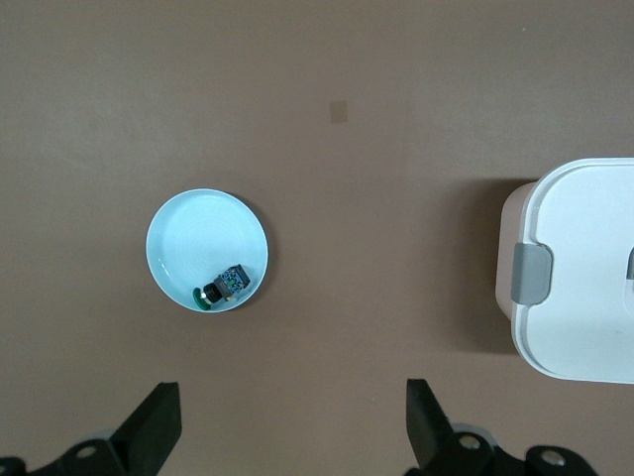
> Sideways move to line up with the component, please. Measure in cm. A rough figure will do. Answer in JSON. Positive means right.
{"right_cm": -13}
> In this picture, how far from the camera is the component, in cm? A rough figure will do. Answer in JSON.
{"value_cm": 56}
